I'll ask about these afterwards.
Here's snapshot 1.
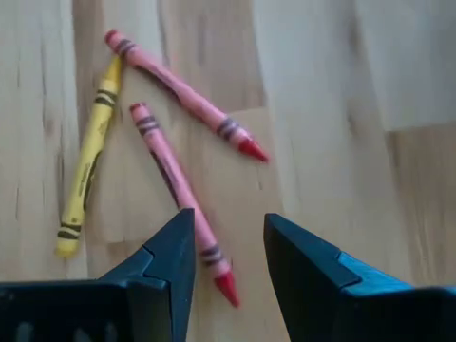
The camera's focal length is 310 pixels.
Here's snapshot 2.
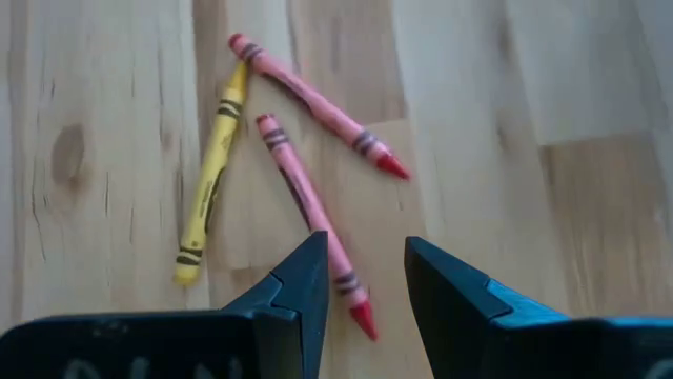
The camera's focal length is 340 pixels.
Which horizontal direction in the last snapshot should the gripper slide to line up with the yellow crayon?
left

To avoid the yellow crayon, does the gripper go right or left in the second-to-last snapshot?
right

